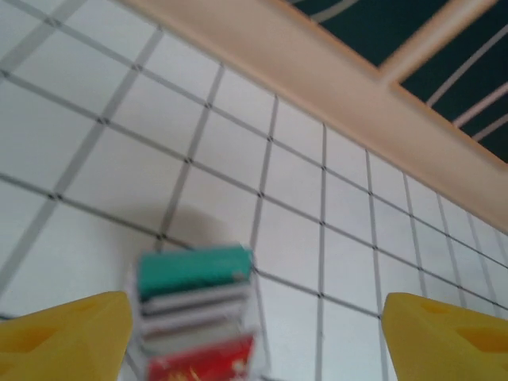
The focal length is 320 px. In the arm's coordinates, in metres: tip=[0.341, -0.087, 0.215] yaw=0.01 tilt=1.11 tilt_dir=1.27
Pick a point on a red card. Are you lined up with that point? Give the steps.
Red card: at (202, 365)
Spot straight below the gripper: (116, 356)
Offset right in the picture ≈ 0.055 m
Offset up in the picture ≈ -0.006 m
Picture right, in the arm's axes = (cos(yaw), sin(yaw)) = (cos(0.01), sin(0.01)) = (1.000, 0.010)
Picture up, in the arm's axes = (-sin(yaw), cos(yaw)) = (-0.010, 1.000)
Move = offset right × picture right + offset up × picture up = 0.055 × (1.000, 0.010) + (-0.006) × (-0.010, 1.000) = (0.055, -0.005) m
Target = tip + move = (0.341, -0.087) + (0.055, -0.005) = (0.396, -0.092) m
Distance to move = √(0.055² + (-0.005)²) = 0.055 m
Lined up (within 0.02 m)? 0.055 ≥ 0.02, so no
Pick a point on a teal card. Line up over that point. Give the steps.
Teal card: at (193, 269)
Spot straight below the gripper: (116, 356)
Offset right in the picture ≈ 0.031 m
Offset up in the picture ≈ 0.058 m
Picture right, in the arm's axes = (cos(yaw), sin(yaw)) = (cos(0.01), sin(0.01)) = (1.000, 0.010)
Picture up, in the arm's axes = (-sin(yaw), cos(yaw)) = (-0.010, 1.000)
Move = offset right × picture right + offset up × picture up = 0.031 × (1.000, 0.010) + 0.058 × (-0.010, 1.000) = (0.030, 0.058) m
Target = tip + move = (0.341, -0.087) + (0.030, 0.058) = (0.371, -0.029) m
Distance to move = √(0.030² + 0.058²) = 0.065 m
Lined up before the move (within 0.02 m)? 0.065 ≥ 0.02, so no
